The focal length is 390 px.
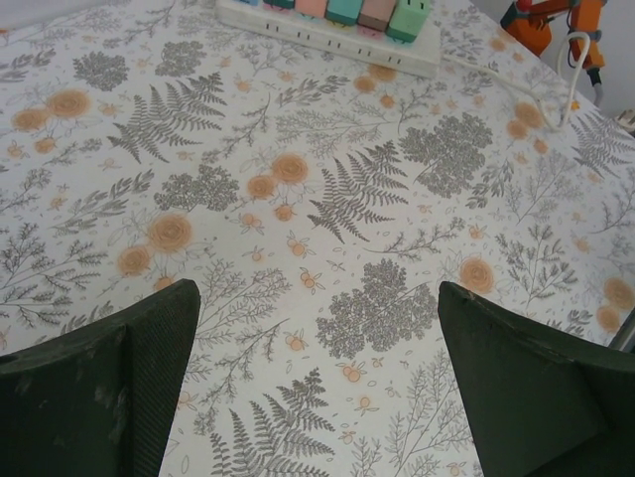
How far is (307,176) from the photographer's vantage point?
440 mm

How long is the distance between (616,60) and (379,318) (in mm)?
577

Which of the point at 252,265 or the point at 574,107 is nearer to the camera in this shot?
the point at 252,265

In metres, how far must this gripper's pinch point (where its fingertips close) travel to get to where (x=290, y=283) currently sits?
0.24

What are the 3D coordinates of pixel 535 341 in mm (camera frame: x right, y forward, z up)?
(49, 86, -23)

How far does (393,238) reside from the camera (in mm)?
425

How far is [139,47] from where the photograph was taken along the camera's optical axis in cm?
47.6

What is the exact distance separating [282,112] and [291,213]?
0.454 feet

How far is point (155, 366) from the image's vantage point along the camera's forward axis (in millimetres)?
110

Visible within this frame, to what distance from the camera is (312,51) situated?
52.7 centimetres

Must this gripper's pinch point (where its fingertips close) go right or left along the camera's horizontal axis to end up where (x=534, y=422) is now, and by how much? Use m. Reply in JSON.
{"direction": "right", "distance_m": 0.046}

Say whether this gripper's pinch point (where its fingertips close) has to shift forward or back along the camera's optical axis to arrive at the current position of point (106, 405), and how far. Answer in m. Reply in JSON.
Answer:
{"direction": "back", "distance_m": 0.064}

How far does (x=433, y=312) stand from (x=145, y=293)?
281 mm

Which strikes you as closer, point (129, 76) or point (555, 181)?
point (129, 76)

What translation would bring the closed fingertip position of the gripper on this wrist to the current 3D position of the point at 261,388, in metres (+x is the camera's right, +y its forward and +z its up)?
(-0.047, 0.189, -0.111)

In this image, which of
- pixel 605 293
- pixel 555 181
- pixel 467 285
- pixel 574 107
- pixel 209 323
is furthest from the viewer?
pixel 574 107

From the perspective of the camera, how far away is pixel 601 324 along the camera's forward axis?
16.82 inches

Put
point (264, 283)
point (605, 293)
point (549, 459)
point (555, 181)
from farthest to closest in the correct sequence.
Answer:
point (555, 181), point (605, 293), point (264, 283), point (549, 459)

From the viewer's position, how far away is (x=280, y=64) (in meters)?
0.51

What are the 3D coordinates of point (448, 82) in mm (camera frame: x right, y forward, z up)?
(192, 550, 222)

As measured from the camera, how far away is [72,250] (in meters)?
0.36

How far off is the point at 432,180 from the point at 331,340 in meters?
0.23

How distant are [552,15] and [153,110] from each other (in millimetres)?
639

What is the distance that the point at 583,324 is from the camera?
423 millimetres

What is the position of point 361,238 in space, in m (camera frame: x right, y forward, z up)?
(0.052, 0.419, 0.001)

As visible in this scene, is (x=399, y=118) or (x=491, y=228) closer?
(x=491, y=228)

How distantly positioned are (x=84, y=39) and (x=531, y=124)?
1.952ft
